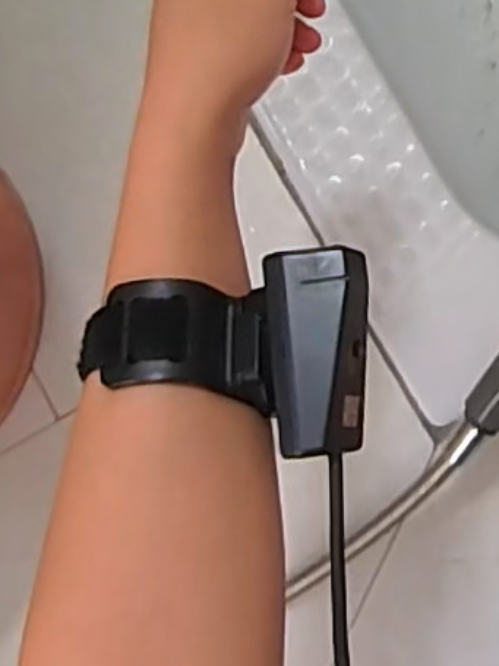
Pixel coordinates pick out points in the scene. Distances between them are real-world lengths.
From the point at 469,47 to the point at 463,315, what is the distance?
10.70 inches

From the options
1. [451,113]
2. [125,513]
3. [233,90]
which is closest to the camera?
[125,513]

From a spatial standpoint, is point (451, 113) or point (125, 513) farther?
point (451, 113)

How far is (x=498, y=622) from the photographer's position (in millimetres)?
611

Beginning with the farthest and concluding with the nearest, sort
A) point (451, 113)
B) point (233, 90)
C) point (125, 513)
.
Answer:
point (451, 113)
point (233, 90)
point (125, 513)

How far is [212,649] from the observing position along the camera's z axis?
0.280 m

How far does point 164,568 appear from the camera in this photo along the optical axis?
28.4cm

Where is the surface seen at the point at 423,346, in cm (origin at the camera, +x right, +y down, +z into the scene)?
(12.1, 0.9, 61.2)

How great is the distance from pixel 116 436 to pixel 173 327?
38mm

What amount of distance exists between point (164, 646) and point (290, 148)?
0.425 m

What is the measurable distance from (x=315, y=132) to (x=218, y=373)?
36.9 centimetres

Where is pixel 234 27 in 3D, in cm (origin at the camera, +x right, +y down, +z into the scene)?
(-0.5, -11.6, 33.5)

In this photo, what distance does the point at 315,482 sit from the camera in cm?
63.1

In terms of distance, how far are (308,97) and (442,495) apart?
295 mm

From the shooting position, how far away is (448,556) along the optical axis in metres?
0.618

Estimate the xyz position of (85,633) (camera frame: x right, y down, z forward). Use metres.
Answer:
(-0.045, 0.084, 0.276)

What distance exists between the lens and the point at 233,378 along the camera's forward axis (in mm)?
303

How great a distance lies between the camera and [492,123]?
29.66 inches

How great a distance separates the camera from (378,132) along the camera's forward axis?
0.622 m

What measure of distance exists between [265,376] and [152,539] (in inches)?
2.39

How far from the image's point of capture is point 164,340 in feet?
0.977

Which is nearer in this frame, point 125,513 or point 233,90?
point 125,513
